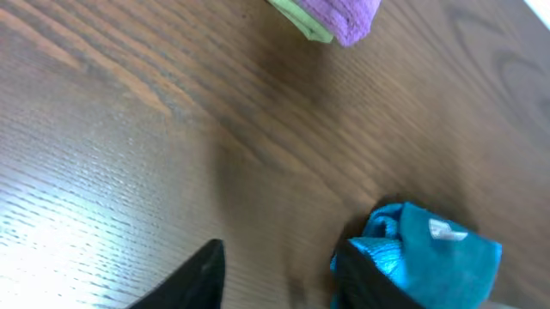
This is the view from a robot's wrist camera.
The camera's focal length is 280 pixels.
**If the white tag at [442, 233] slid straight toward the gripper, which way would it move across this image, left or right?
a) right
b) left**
b)

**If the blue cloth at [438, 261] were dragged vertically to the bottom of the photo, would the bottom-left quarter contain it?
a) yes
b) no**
b)

